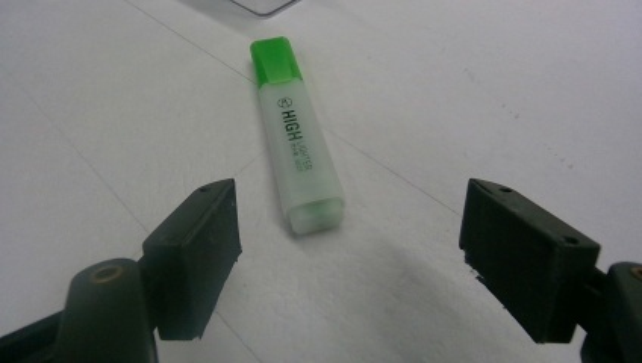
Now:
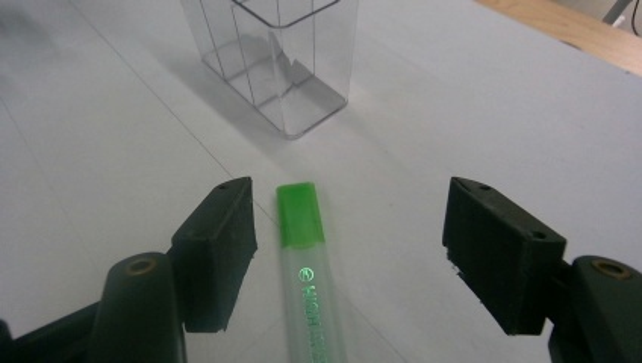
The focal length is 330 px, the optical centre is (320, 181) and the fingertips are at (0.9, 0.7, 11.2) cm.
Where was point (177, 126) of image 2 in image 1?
[145, 18]
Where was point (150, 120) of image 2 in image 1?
[116, 16]
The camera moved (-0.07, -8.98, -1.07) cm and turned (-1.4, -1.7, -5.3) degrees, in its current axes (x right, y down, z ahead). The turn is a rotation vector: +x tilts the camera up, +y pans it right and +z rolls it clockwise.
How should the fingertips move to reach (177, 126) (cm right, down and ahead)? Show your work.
In image 1: (145, 18)
Lens distortion: small
Corrected for the turn = (145, 18) rotated by (1.4, 1.7, 5.3) degrees = (171, -5)
Disparity in y = -5 - 126 = -131 px
Pixels from centre = -5 - 181 = -186 px
Depth = (focal length * move down - pixels from centre * move ahead) / disparity = (330 * (-8.98) - (-186) * (-1.07)) / (-131) = (-2963.4 - 199.02) / (-131) = -3162.42 / (-131) = 24.1 cm
Right of the camera = (x - centre x) * depth / focal length = (177 - 320) * 24.1 / 330 = -10.4 cm
Down from the camera = (y - centre y) * depth / focal length = (126 - 181) * 24.1 / 330 = -4.0 cm
From the fingertips = (right, down, depth) - fingertips = (-10.4, -4.0, 24.1) - (0.9, 0.7, 11.2) = (-11.3, -4.7, 12.9) cm
Is that point where the fingertips would close? no
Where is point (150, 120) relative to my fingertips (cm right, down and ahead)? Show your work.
In image 1: (116, 16)
Lens distortion: small
Corrected for the turn = (116, 16) rotated by (1.4, 1.7, 5.3) degrees = (143, -9)
Disparity in y = -9 - 120 = -129 px
Pixels from centre = -9 - 181 = -190 px
Depth = (focal length * move down - pixels from centre * move ahead) / disparity = (330 * (-8.98) - (-190) * (-1.07)) / (-129) = (-2963.4 - 203.3) / (-129) = -3166.7 / (-129) = 24.5 cm
Right of the camera = (x - centre x) * depth / focal length = (150 - 320) * 24.5 / 330 = -12.6 cm
Down from the camera = (y - centre y) * depth / focal length = (120 - 181) * 24.5 / 330 = -4.5 cm
From the fingertips = (right, down, depth) - fingertips = (-12.6, -4.5, 24.5) - (0.9, 0.7, 11.2) = (-13.5, -5.2, 13.3) cm
Is that point where the fingertips would close? no
